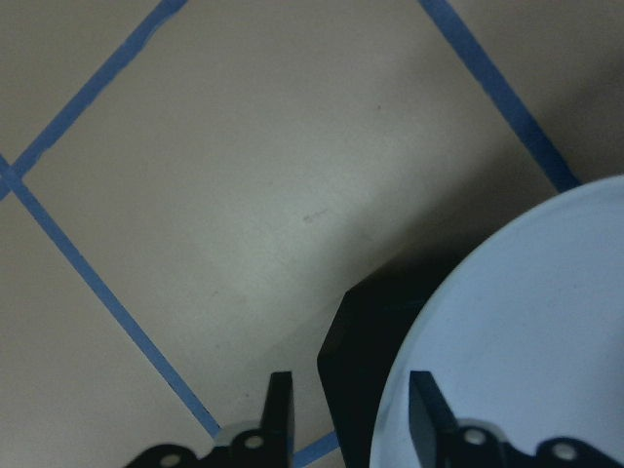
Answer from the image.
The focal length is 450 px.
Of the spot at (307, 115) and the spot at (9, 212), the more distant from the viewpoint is the spot at (9, 212).
